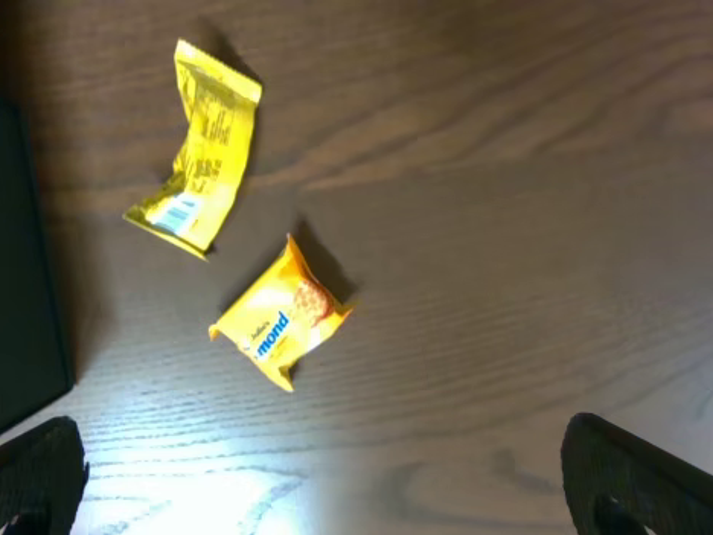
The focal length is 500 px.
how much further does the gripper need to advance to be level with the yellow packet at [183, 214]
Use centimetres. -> 18.8 cm.
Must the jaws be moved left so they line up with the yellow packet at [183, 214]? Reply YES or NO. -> YES.
